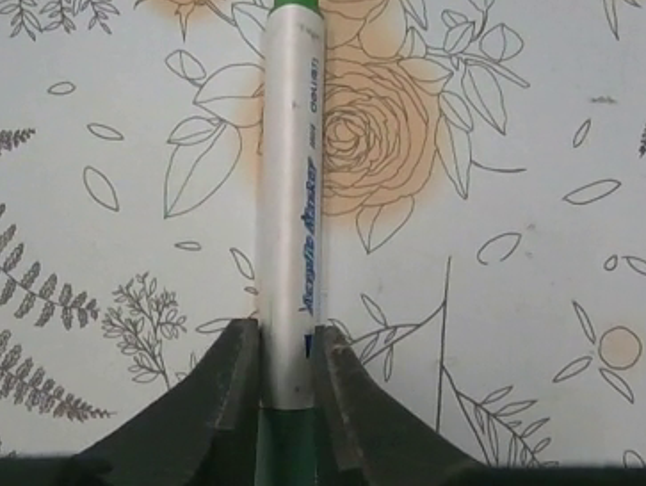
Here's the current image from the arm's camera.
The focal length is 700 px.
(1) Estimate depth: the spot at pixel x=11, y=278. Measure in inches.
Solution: The spot at pixel x=11, y=278 sits about 6.1 inches away.
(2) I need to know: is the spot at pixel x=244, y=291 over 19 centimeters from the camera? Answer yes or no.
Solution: no
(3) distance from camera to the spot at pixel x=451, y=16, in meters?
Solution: Depth: 0.164 meters.
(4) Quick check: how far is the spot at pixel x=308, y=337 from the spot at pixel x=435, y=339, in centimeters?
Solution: Somewhere around 2.8 centimeters.
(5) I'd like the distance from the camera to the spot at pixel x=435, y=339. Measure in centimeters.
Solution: Looks like 15.3 centimeters.
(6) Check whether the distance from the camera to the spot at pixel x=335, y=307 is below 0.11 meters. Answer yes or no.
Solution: no
